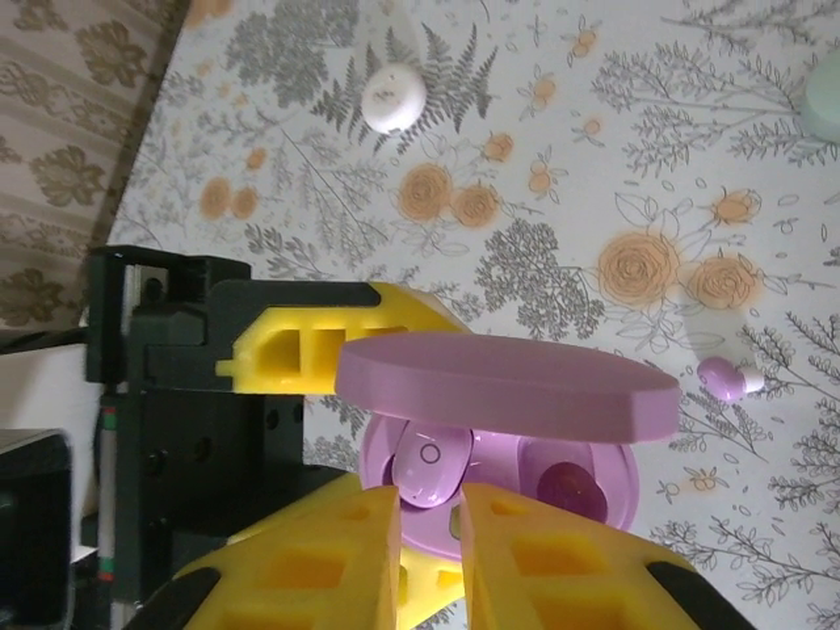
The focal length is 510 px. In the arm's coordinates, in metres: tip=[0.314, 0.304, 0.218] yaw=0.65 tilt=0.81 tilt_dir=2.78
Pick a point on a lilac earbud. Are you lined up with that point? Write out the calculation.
Lilac earbud: at (727, 381)
Spot straight below the gripper: (459, 501)
Offset right in the image ≈ 0.055 m
Offset up in the image ≈ 0.034 m
Image right, in the arm's axes = (cos(yaw), sin(yaw)) = (cos(0.65), sin(0.65)) = (0.796, 0.605)
Image up, in the arm's axes = (-sin(yaw), cos(yaw)) = (-0.605, 0.796)
Move = offset right × image right + offset up × image up = 0.055 × (0.796, 0.605) + 0.034 × (-0.605, 0.796) = (0.023, 0.060) m
Target = tip + move = (0.314, 0.304) + (0.023, 0.060) = (0.337, 0.364) m
Distance to move = √(0.023² + 0.060²) = 0.064 m
Lined up (within 0.02 m)? 0.064 ≥ 0.02, so no
